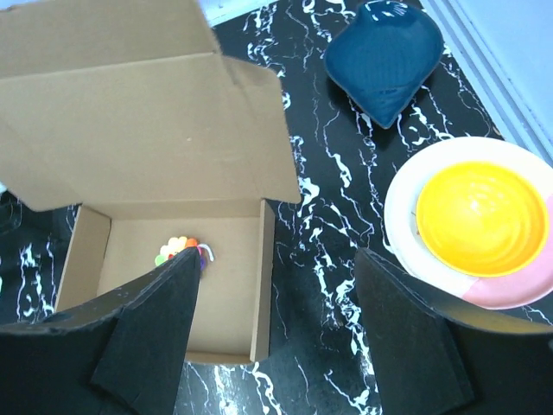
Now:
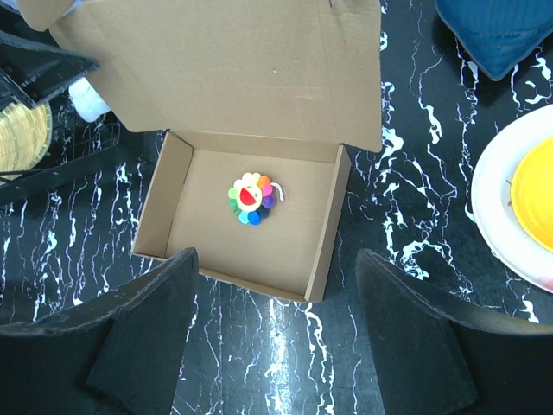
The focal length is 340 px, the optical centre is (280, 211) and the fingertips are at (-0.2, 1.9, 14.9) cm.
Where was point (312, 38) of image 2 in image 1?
[221, 108]
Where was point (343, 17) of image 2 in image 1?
[247, 89]
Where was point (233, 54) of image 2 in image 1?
[145, 125]
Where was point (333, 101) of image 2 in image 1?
[249, 161]
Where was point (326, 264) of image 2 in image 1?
[266, 317]
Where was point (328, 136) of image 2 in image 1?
[249, 192]
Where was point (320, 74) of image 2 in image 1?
[233, 139]
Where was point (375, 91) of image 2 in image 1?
[286, 148]
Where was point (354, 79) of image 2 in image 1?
[266, 140]
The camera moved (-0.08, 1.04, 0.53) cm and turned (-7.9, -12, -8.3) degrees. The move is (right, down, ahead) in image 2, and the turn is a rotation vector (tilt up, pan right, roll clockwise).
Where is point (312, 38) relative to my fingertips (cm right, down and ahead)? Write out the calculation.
Same point in image 1: (221, 108)
Lens distortion: small, but the shift is too small to rely on once the turn is undone
Depth by eye ≈ 28.8 cm
Right of the camera = (x − centre x) × depth / focal length = (312 − 280) × 28.8 / 340 = 2.7 cm
Down from the camera = (y − centre y) × depth / focal length = (38 − 211) × 28.8 / 340 = -14.7 cm
From the fingertips = (right, down, depth) − fingertips = (2.7, -14.7, 28.8) − (-0.2, 1.9, 14.9) = (2.9, -16.6, 13.9) cm
Is that point where the fingertips would close? no
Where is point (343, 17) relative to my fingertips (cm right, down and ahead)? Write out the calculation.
Same point in image 1: (247, 89)
Lens distortion: small, but the shift is too small to rely on once the turn is undone
Depth by eye ≈ 25.5 cm
Right of the camera ≈ 4.8 cm
Down from the camera ≈ -14.7 cm
From the fingertips = (right, down, depth) − fingertips = (4.8, -14.7, 25.5) − (-0.2, 1.9, 14.9) = (5.0, -16.6, 10.6) cm
Is that point where the fingertips would close? no
